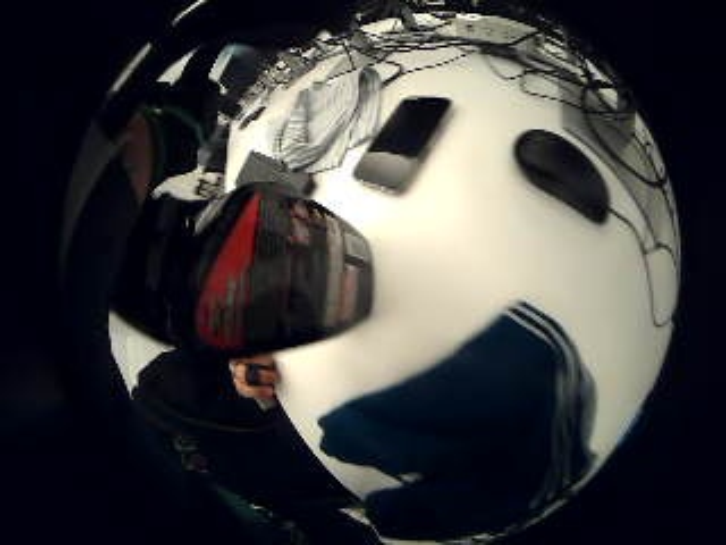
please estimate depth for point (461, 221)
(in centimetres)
Roughly 12.0 cm

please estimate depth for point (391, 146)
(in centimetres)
Roughly 14.4 cm

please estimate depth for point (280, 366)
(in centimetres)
Roughly 19.7 cm

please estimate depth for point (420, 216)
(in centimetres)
Roughly 13.5 cm

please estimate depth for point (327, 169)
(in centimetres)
Roughly 18.8 cm

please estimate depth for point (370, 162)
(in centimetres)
Roughly 15.2 cm

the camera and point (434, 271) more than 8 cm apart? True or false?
True

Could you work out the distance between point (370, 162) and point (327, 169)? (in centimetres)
Roughly 6.5 cm

